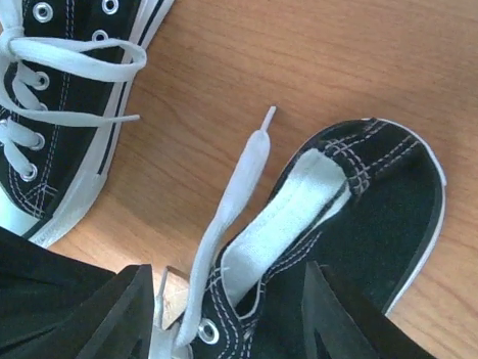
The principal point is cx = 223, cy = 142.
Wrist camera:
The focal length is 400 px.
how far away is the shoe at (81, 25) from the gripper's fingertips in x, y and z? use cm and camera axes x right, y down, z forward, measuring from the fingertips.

(-7.4, -9.4, 10.8)

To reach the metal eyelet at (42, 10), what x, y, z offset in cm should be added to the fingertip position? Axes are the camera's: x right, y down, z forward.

(-9.1, -10.0, 10.3)

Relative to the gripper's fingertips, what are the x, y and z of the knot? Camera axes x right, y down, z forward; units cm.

(-10.1, -8.6, 9.3)

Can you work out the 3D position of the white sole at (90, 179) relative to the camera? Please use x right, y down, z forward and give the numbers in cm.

(-7.5, 2.1, 22.6)

